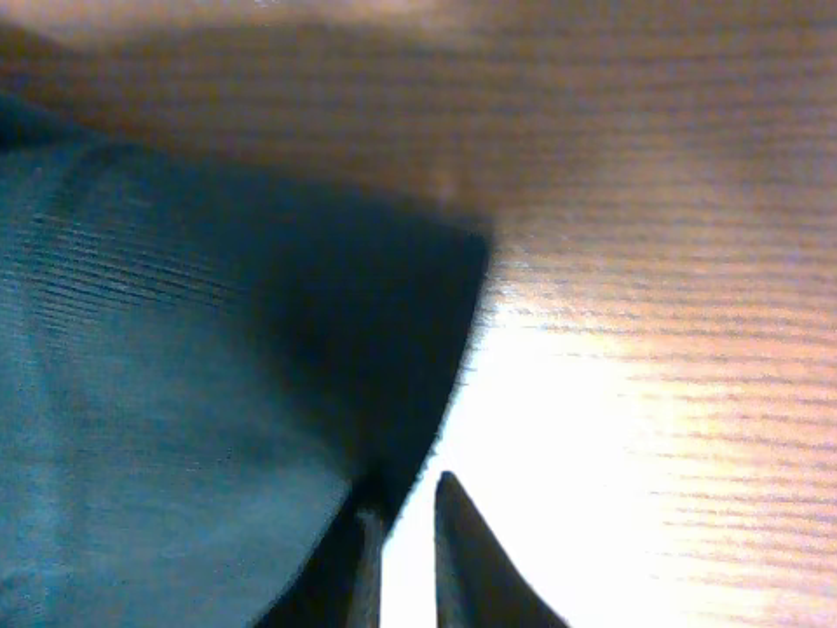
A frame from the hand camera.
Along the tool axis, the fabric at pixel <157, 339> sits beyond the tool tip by 5.4 cm.
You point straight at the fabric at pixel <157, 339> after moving 6.2 cm left and 0.6 cm up.
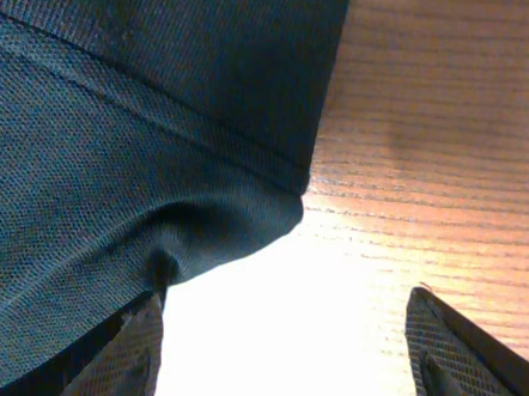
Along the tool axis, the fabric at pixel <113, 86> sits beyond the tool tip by 1.9 cm.
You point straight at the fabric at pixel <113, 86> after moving 3.9 cm left and 5.3 cm up.
